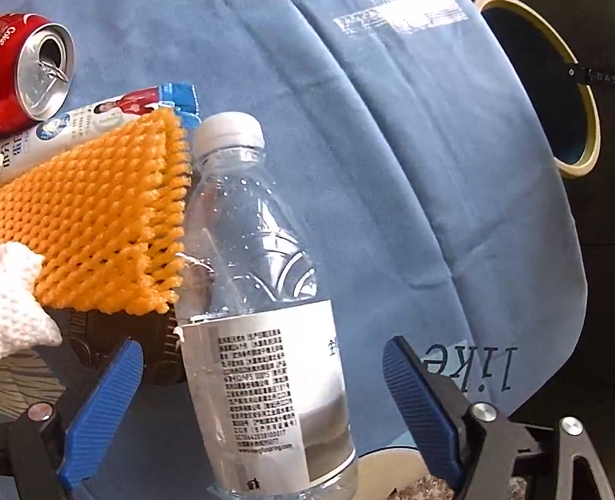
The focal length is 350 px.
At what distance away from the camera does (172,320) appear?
13.5 centimetres

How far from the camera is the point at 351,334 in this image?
0.179 m

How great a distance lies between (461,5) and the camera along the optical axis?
208 millimetres

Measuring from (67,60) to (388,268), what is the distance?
8.55 inches

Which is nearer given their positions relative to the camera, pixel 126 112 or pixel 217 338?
pixel 217 338

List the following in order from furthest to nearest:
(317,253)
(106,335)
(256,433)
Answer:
(317,253) → (106,335) → (256,433)

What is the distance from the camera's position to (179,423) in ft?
0.523

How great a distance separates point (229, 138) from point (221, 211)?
1.40 inches

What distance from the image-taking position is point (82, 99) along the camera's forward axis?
0.496 ft

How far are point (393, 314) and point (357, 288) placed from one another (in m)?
0.026

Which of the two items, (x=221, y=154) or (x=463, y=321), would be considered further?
(x=463, y=321)

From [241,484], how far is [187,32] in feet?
0.751

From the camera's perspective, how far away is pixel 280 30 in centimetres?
17.6

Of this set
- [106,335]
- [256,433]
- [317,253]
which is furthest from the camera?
[317,253]

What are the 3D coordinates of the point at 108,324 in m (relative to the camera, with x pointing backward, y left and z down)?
(-0.129, 0.085, 0.033)

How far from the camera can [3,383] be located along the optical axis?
136mm

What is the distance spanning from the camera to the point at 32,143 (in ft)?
0.408

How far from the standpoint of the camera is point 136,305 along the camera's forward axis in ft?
0.339

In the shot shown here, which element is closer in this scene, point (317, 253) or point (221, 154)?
point (221, 154)

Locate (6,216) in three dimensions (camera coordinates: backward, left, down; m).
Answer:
(-0.116, 0.140, -0.016)

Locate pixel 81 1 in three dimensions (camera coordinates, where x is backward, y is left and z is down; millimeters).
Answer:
(-148, 145, -171)

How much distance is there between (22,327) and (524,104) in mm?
338

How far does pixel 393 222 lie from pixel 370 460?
0.144 meters
